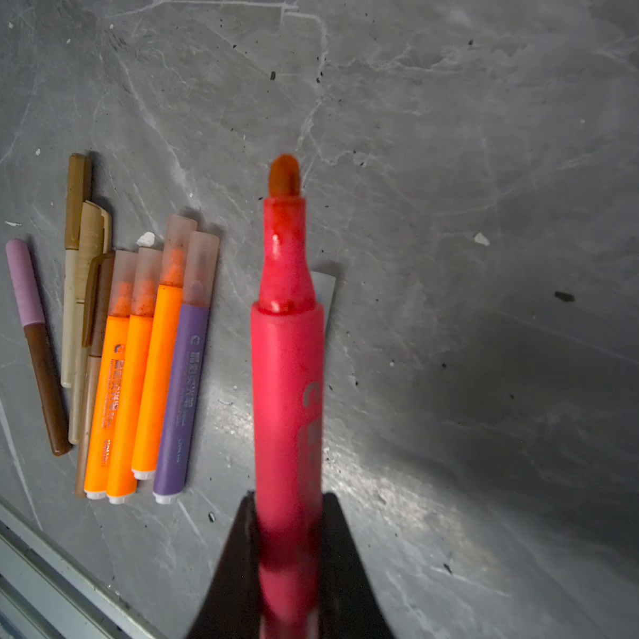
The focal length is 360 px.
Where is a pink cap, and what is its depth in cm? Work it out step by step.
Pixel: (19, 258)
Edge pixels: (13, 239), (34, 323)
Size in the image = √((34 − 13)² + (323 − 239)²) = 87 px
Physical size ≈ 5.7 cm
Depth = focal length × physical size ÷ size in the image = 360 × 5.7 ÷ 87 = 23.6 cm
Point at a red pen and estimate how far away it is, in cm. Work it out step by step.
Pixel: (285, 311)
Edge pixels: (253, 397), (323, 396)
Size in the image = √((323 − 253)² + (397 − 396)²) = 70 px
Physical size ≈ 1.3 cm
Depth = focal length × physical size ÷ size in the image = 360 × 1.3 ÷ 70 = 6.7 cm
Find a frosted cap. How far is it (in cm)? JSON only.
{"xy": [204, 245], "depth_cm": 18.6}
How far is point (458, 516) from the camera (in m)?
0.15
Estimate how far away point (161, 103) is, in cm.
21.3
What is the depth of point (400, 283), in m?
0.16
